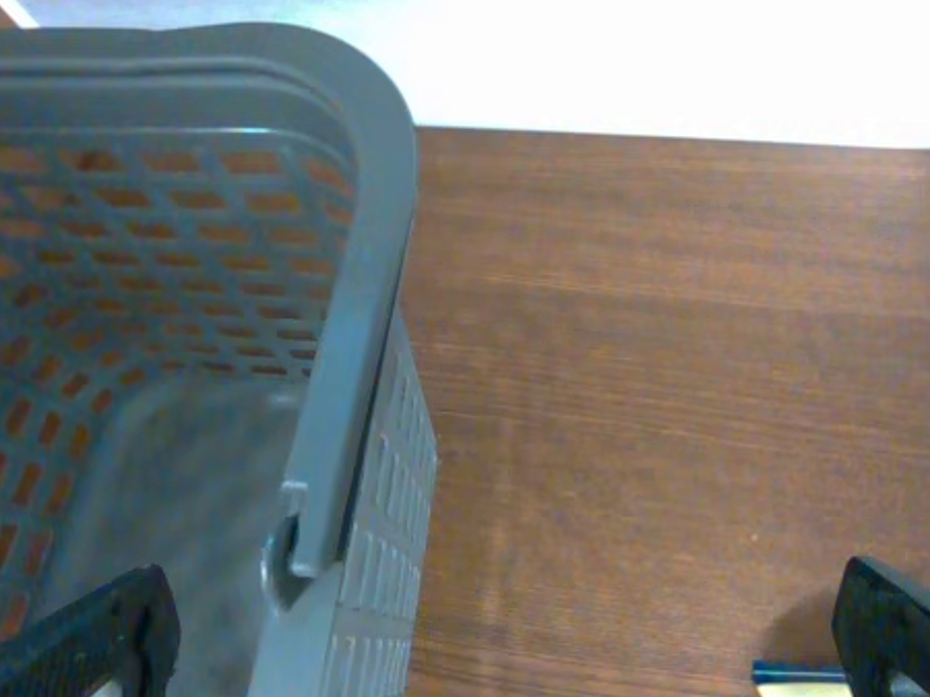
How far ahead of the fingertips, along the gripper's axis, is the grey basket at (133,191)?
The grey basket at (133,191): 26.3cm.
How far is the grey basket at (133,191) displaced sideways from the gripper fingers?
Roughly 18.7cm left for the grey basket at (133,191).
